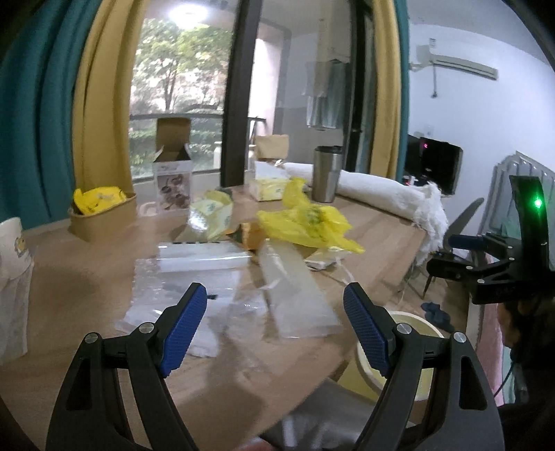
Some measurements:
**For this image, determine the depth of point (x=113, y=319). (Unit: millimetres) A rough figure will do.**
170

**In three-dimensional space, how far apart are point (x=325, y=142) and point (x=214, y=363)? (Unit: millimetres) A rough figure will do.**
2124

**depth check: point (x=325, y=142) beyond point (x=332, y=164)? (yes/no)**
yes

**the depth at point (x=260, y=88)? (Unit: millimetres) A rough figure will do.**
2259

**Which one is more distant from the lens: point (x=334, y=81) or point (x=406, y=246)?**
point (x=334, y=81)

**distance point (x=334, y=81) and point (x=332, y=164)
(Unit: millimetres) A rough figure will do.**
1598

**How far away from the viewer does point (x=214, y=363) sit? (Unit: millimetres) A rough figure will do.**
157

